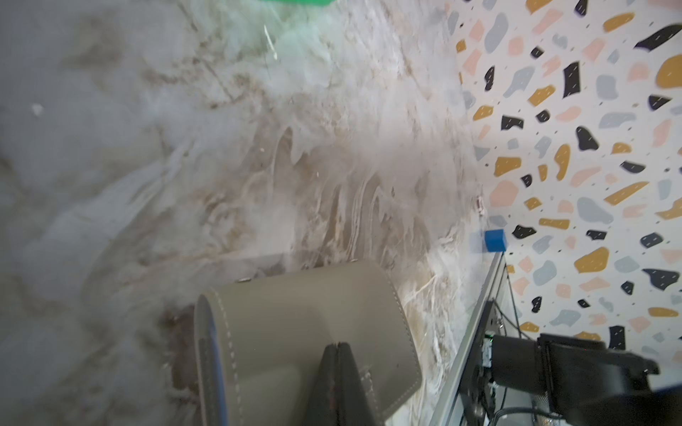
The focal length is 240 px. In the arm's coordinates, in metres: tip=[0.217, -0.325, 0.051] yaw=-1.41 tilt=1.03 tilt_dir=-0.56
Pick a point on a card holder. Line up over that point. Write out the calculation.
Card holder: at (296, 324)
Where the gripper would land: (275, 346)
Gap right in the picture ≈ -0.012 m (measured parallel to the ground, though from here the point appears right of the landing spot)
Gap up in the picture ≈ 0.013 m
Picture right, in the arm's axes = (cos(yaw), sin(yaw)) = (cos(-1.41), sin(-1.41)) = (0.160, -0.987)
Picture up, in the arm's axes = (-sin(yaw), cos(yaw)) = (0.987, 0.160)
Move = gap right × picture right + gap up × picture up = -0.012 × (0.160, -0.987) + 0.013 × (0.987, 0.160) = (0.011, 0.014) m
Target = tip + move = (0.217, -0.325) + (0.011, 0.014) = (0.228, -0.311) m
Distance to move = √(0.011² + 0.014²) = 0.018 m
Already lined up (within 0.02 m)? 0.018 < 0.02, so yes
